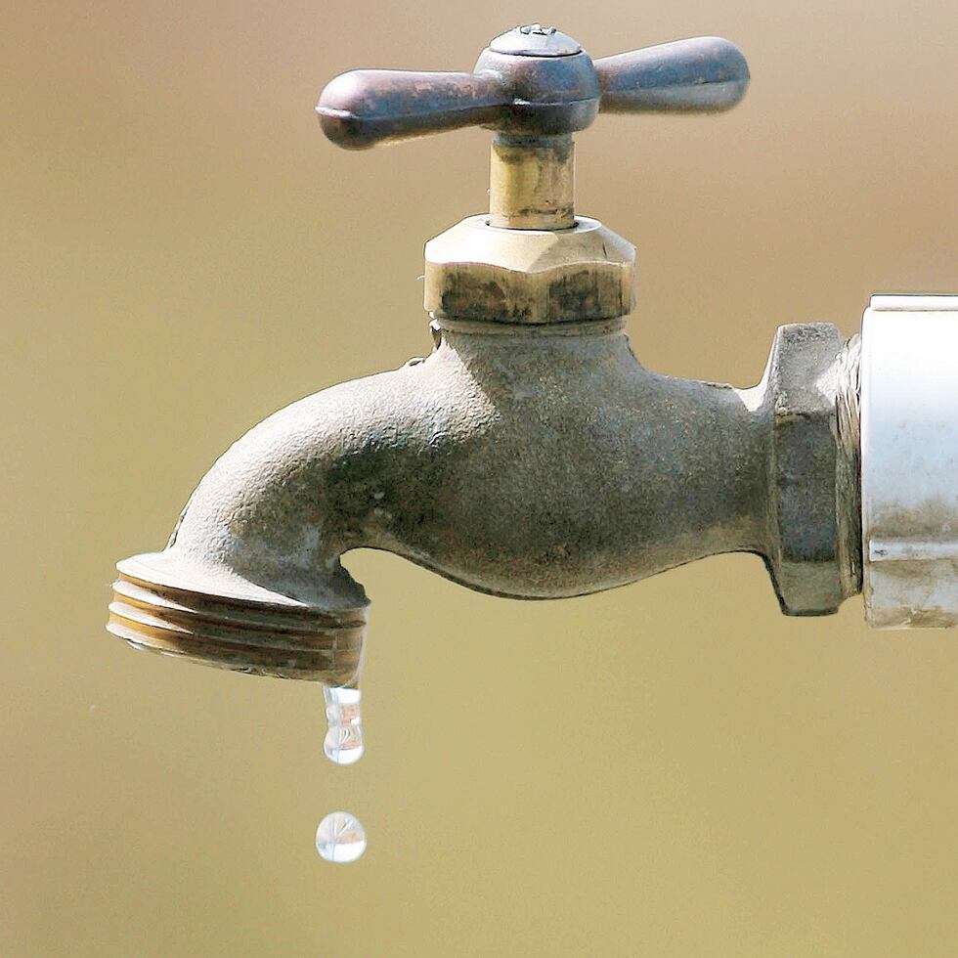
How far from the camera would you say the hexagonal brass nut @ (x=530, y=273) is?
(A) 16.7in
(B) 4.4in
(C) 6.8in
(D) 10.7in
D

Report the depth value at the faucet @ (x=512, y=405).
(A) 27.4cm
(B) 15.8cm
A

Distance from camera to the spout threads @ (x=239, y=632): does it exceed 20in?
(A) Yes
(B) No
B

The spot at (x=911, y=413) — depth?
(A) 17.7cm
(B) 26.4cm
B

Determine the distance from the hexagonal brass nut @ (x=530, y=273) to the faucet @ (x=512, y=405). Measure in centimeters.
1.4cm

